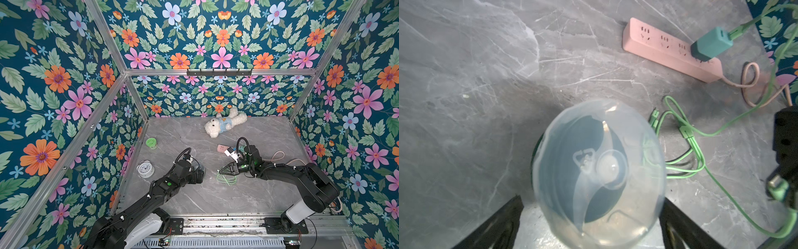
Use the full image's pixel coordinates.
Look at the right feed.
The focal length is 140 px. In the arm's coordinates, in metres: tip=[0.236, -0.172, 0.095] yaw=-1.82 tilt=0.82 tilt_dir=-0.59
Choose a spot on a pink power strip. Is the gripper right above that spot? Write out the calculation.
Pink power strip: at (671, 49)
Where the gripper would land: (567, 188)
Gap right in the image ≈ 0.172 m
Gap up in the image ≈ 0.218 m
Image right, in the arm's axes = (cos(yaw), sin(yaw)) = (cos(-1.82), sin(-1.82)) = (-0.247, -0.969)
Image up, in the arm's axes = (-sin(yaw), cos(yaw)) = (0.969, -0.247)
Move = gap right · image right + gap up · image up = 0.172 · (-0.247, -0.969) + 0.218 · (0.969, -0.247) = (0.169, -0.221) m
Target = tip + move = (0.236, -0.172) + (0.169, -0.221) = (0.405, -0.393) m
Distance to move = √(0.169² + (-0.221)²) = 0.278 m
Lined up (within 0.02 m)? 0.278 ≥ 0.02, so no
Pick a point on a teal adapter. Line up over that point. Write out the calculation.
Teal adapter: at (710, 45)
Where the gripper would land: (567, 188)
Gap right in the image ≈ 0.228 m
Gap up in the image ≈ 0.217 m
Image right, in the arm's axes = (cos(yaw), sin(yaw)) = (cos(-1.82), sin(-1.82)) = (-0.247, -0.969)
Image up, in the arm's axes = (-sin(yaw), cos(yaw)) = (0.969, -0.247)
Move = gap right · image right + gap up · image up = 0.228 · (-0.247, -0.969) + 0.217 · (0.969, -0.247) = (0.154, -0.275) m
Target = tip + move = (0.236, -0.172) + (0.154, -0.275) = (0.390, -0.447) m
Distance to move = √(0.154² + (-0.275)²) = 0.315 m
Lined up to begin with (within 0.02 m)? 0.315 ≥ 0.02, so no
